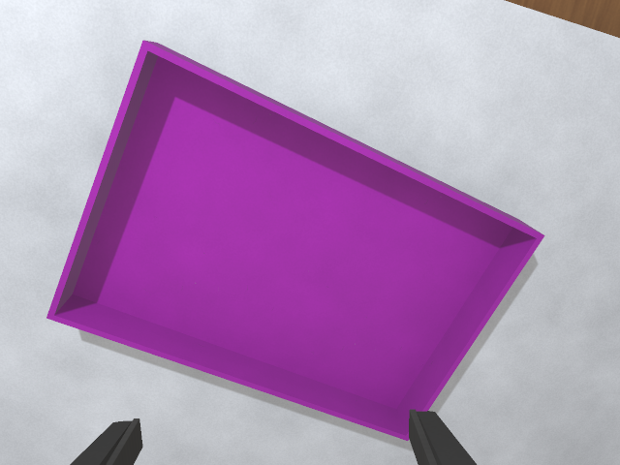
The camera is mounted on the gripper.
Estimate the distance from the camera to the tray at (281, 250). Give it in cm. Reply in plain English.
In camera coordinates, the tray at (281, 250) has a depth of 20.1cm.
Which one is less deep in the scene, point (355, 62) or point (588, 216)? Reply in plain English.
For point (355, 62) versus point (588, 216), closer to the camera is point (355, 62).
Point (435, 280) is how far from the camera in cm? Reply in plain English.
Relative to the camera, point (435, 280) sits at a depth of 21.2cm.
Estimate depth: point (571, 237). Give it in cm. Reply in plain English.
Along the camera's viewing axis, point (571, 237) is 21.3cm out.
please estimate depth for point (215, 278)
Give it in cm. Reply in plain English.
The distance from the camera to point (215, 278) is 20.3cm.
How far is point (355, 62) away from the tray at (281, 250) in cm? Reply in plain English.
Going straight from point (355, 62) to the tray at (281, 250) covers 8.1cm.
